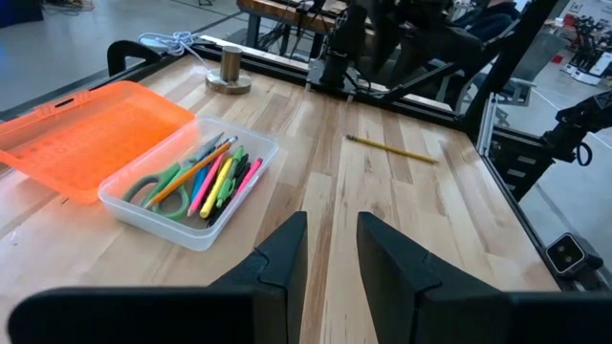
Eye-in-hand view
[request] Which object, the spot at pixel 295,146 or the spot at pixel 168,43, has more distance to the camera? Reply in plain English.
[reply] Farther: the spot at pixel 168,43
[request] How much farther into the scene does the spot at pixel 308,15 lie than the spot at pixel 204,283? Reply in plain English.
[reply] About 135.4 centimetres further away.
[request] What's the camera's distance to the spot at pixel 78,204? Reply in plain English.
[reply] Roughly 33.6 centimetres from the viewpoint.
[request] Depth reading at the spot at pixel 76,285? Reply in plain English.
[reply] Looks like 26.7 centimetres.
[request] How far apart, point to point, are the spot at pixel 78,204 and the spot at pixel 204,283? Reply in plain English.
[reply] Around 17.2 centimetres.
